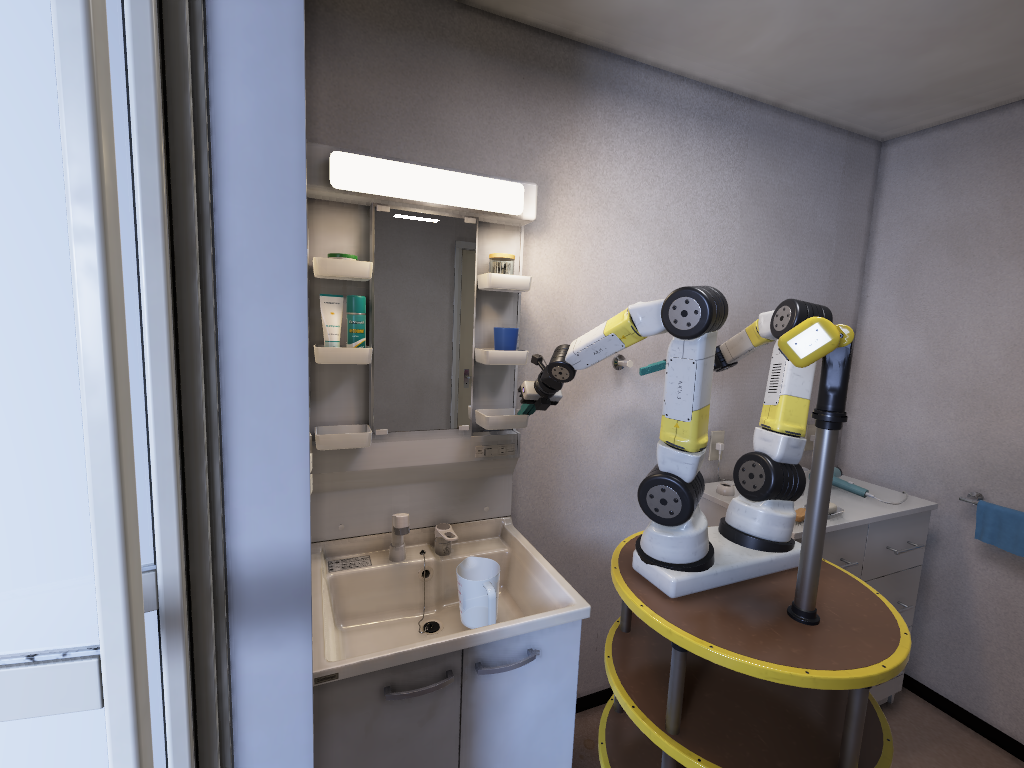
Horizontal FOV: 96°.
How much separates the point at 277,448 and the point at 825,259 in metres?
2.24

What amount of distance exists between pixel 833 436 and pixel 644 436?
866 millimetres

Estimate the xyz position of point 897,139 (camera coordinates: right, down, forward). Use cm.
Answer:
(163.0, -103.4, 195.6)

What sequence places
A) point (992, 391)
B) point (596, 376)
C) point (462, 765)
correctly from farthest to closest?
point (992, 391), point (596, 376), point (462, 765)

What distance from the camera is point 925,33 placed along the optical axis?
1291 millimetres

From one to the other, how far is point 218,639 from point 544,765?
97.5 cm

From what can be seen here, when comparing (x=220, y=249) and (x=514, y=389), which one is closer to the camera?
(x=220, y=249)

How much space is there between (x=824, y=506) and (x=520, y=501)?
883 mm

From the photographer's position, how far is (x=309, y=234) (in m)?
1.16

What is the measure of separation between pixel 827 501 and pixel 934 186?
177.7 centimetres

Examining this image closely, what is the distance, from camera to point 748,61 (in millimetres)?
1460

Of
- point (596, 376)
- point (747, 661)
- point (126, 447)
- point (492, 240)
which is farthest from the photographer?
point (596, 376)

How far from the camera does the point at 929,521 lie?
1.75 meters

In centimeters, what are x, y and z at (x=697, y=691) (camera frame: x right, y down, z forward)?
(40.3, 66.8, 100.4)

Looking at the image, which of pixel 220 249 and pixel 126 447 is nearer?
pixel 126 447

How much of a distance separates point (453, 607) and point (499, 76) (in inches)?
59.83

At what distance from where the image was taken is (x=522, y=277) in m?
1.29

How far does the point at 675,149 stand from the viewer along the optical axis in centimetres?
158.8

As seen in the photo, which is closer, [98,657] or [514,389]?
[98,657]

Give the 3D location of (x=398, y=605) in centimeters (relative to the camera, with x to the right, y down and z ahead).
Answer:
(-31.1, 60.8, 126.9)

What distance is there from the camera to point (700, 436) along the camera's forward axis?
0.95m

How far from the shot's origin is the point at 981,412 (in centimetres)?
172.0

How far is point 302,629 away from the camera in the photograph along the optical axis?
0.53 m
